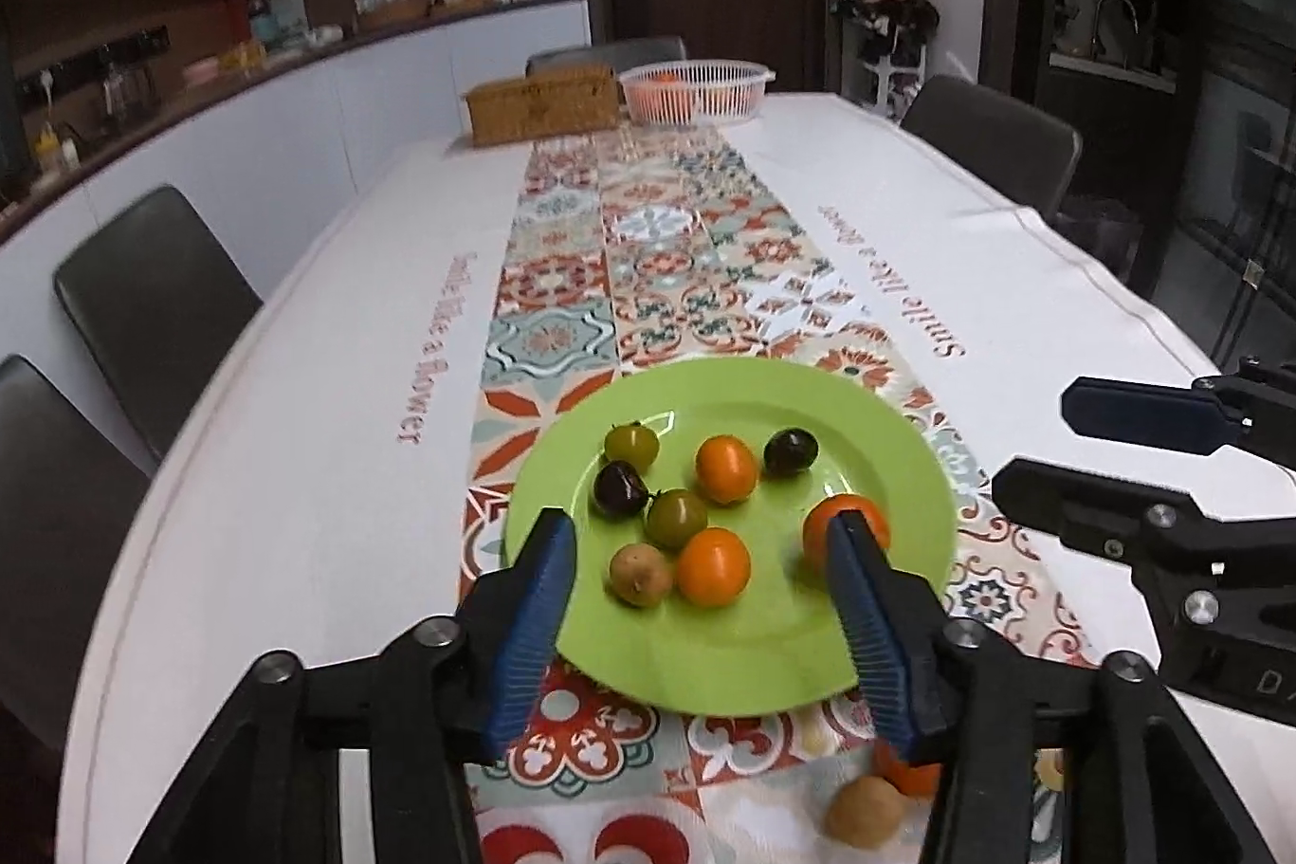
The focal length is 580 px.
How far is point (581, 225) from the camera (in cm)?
59.4
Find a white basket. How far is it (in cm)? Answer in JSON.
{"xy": [688, 90], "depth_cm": 87.8}
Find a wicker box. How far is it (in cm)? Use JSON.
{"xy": [577, 99], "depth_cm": 87.4}
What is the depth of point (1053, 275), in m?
0.486
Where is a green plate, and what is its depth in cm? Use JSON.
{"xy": [773, 651], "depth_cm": 22.1}
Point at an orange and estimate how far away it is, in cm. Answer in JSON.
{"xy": [715, 560], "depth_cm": 23.9}
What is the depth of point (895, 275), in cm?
48.6
